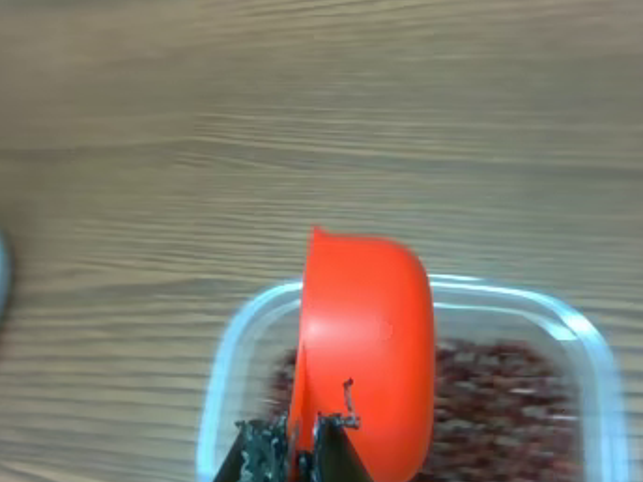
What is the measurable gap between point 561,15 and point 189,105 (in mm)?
261

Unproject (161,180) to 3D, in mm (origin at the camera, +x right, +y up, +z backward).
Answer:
(-108, 41, -406)

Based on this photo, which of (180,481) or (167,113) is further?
(167,113)

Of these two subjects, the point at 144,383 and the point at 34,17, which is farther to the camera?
the point at 34,17

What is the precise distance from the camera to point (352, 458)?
7.8 cm

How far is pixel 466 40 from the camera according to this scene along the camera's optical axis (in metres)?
0.408

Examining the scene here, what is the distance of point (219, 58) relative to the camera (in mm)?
449

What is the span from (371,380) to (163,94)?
370 millimetres

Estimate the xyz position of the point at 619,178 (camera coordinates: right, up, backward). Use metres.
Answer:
(0.166, 0.035, -0.340)

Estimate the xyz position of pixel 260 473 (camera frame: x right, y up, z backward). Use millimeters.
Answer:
(-7, -28, -73)

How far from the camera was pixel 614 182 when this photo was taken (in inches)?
13.37

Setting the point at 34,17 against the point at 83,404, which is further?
the point at 34,17

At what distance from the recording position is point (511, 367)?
0.264 metres

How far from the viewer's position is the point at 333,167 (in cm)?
38.3

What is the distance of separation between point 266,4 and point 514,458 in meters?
0.368

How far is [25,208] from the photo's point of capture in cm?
42.1

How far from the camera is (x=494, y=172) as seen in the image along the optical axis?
0.357m

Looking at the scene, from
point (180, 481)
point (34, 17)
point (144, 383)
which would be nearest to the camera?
point (180, 481)

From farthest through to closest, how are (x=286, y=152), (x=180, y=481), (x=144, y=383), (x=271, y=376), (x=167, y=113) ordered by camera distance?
1. (x=167, y=113)
2. (x=286, y=152)
3. (x=144, y=383)
4. (x=180, y=481)
5. (x=271, y=376)

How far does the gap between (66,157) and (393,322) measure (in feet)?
1.228

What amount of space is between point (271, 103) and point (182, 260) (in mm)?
127

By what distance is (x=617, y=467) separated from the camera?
211mm

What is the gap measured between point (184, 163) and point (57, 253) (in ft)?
0.335
